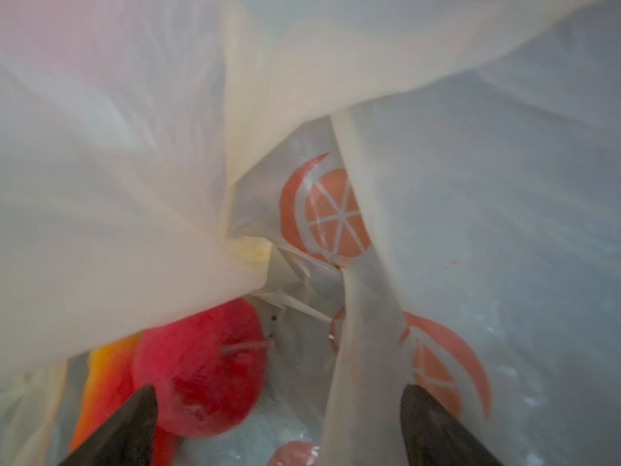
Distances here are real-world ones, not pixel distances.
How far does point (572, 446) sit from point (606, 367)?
0.110 ft

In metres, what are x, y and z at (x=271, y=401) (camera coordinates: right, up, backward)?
(-0.021, -0.082, -0.148)

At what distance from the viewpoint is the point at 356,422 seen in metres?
0.137

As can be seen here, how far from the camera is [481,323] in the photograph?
145mm

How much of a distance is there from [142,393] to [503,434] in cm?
14.2

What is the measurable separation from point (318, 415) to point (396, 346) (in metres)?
0.050

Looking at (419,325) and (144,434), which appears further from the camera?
(419,325)

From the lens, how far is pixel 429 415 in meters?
0.082

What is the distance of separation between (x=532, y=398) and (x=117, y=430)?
0.513 ft

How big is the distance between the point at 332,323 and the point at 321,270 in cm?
2.8

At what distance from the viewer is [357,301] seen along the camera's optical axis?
0.158 m

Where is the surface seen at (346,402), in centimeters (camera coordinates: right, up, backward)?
(1.7, -7.6, -14.1)

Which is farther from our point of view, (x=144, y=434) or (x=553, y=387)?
(x=553, y=387)

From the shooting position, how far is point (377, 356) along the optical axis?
0.147m

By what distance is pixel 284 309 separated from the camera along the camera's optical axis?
0.536ft

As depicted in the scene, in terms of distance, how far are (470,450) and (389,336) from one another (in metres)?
0.079

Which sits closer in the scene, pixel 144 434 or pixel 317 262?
pixel 144 434

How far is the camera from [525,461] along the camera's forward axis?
0.124 m

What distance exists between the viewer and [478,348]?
0.141 m

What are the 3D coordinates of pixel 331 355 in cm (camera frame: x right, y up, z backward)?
(1.0, -5.9, -15.0)

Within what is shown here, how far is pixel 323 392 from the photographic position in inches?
5.69
